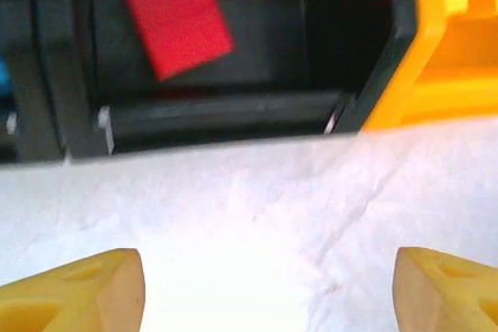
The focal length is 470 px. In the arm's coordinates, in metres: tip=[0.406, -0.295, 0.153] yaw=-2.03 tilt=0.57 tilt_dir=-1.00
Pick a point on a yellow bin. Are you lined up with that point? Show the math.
Yellow bin: at (484, 91)
Going straight down, the gripper lands at: (178, 182)
Error right in the picture ~ 0.130 m
Error up in the picture ~ 0.041 m
Picture right, in the arm's axes = (cos(yaw), sin(yaw)) = (cos(-2.03), sin(-2.03)) = (-0.443, -0.896)
Picture up, in the arm's axes = (-sin(yaw), cos(yaw)) = (0.896, -0.443)
Move = error right * picture right + error up * picture up = 0.130 * (-0.443, -0.896) + 0.041 * (0.896, -0.443) = (-0.021, -0.135) m
Goal = tip + move = (0.406, -0.295) + (-0.021, -0.135) = (0.385, -0.430) m
Length of the move = sqrt((-0.021)**2 + (-0.135)**2) = 0.137 m
Lined up (within 0.02 m)? 0.137 >= 0.02, so no
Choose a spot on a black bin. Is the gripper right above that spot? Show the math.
Black bin: at (213, 115)
Going straight down, the gripper lands at: (178, 182)
Error right in the picture ~ 0.007 m
Error up in the picture ~ 0.031 m
Picture right, in the arm's axes = (cos(yaw), sin(yaw)) = (cos(-2.03), sin(-2.03)) = (-0.443, -0.896)
Picture up, in the arm's axes = (-sin(yaw), cos(yaw)) = (0.896, -0.443)
Move = error right * picture right + error up * picture up = 0.007 * (-0.443, -0.896) + 0.031 * (0.896, -0.443) = (0.025, -0.020) m
Goal = tip + move = (0.406, -0.295) + (0.025, -0.020) = (0.431, -0.315) m
Length of the move = sqrt(0.025**2 + (-0.020)**2) = 0.032 m
Lined up (within 0.02 m)? 0.032 >= 0.02, so no
